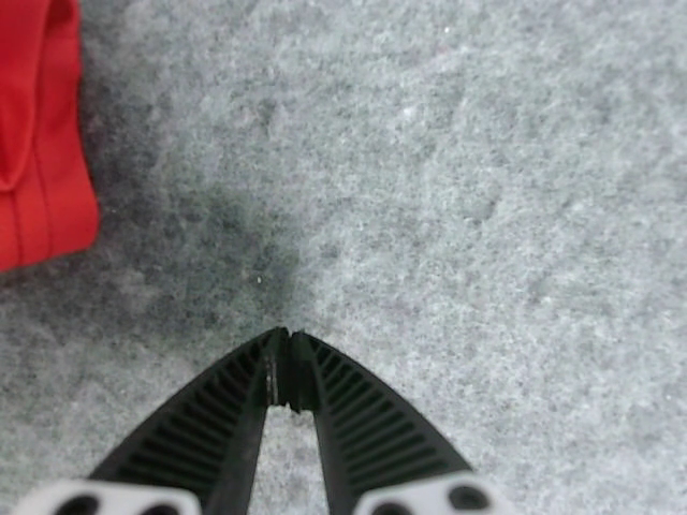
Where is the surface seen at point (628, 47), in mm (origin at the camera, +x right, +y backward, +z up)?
(76, -127, 54)

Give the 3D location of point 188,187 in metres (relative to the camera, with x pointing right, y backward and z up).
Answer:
(-0.041, -0.137, 0.018)

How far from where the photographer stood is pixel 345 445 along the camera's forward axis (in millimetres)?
88

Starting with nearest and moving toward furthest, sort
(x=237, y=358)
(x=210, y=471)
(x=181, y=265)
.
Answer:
(x=210, y=471), (x=237, y=358), (x=181, y=265)

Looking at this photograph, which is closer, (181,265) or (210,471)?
(210,471)

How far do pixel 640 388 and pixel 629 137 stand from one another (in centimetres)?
6.9

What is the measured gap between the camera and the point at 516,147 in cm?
13.1

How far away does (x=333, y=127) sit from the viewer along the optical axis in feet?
0.436

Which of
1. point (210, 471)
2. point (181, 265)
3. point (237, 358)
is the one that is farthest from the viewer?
point (181, 265)

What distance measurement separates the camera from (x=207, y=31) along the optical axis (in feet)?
0.434

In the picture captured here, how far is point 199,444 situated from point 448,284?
0.078m

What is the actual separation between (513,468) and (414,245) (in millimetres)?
71

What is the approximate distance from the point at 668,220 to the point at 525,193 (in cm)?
3.9

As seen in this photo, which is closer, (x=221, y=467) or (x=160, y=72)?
(x=221, y=467)

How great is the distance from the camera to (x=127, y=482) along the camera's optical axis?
77 mm

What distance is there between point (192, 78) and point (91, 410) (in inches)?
3.95

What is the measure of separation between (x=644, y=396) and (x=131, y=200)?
154 mm

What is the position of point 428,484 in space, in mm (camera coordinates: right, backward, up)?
(14, -74, -35)

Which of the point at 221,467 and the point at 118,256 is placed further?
the point at 118,256

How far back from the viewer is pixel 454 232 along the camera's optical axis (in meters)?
0.135

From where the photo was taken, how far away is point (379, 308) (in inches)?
5.42

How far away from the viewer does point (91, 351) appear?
0.468 ft

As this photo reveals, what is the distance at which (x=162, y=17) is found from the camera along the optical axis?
0.434 feet
